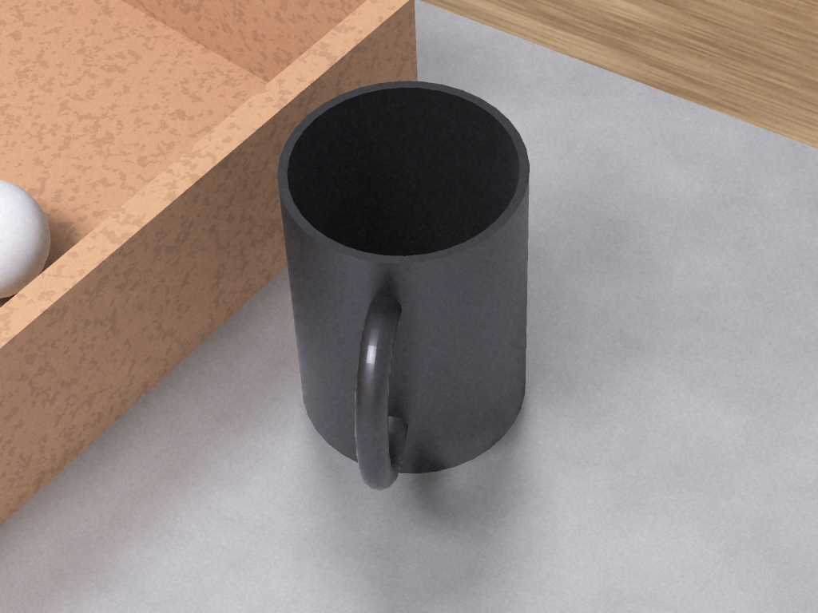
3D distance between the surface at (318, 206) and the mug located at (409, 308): 6.9 cm.
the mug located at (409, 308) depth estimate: 63.0 cm.
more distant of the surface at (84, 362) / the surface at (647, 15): The surface at (647, 15).
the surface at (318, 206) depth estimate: 68.2 cm.
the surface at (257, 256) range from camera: 73.7 cm.
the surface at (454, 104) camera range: 66.2 cm.
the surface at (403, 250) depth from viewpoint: 72.1 cm.
